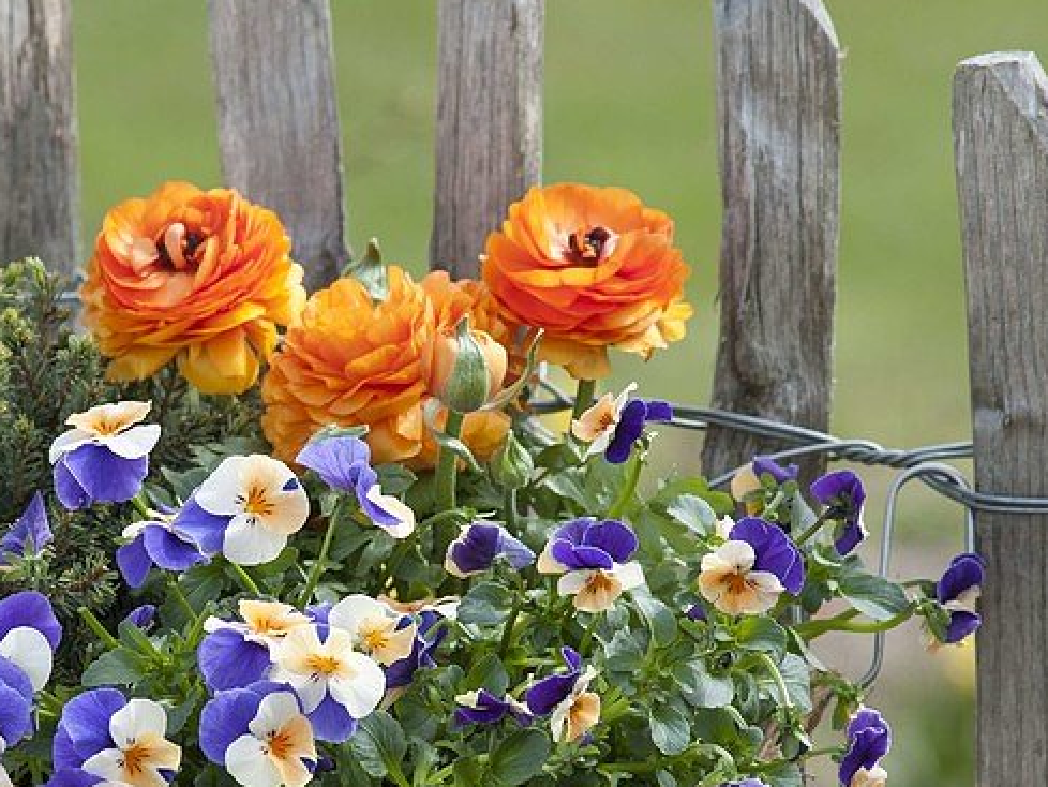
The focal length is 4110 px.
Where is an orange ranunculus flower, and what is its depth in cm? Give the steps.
Pixel: (376, 367)
Opposite edges: (264, 408), (498, 318)
Size in the image = √((498 − 264)² + (408 − 318)²) = 251 px
Actual size ≈ 8.6 cm
Depth = focal length × actual size ÷ size in the image = 4110 × 8.6 ÷ 251 = 140.8 cm
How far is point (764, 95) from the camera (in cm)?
149.4
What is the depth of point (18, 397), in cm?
147.5
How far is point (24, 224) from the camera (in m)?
1.604
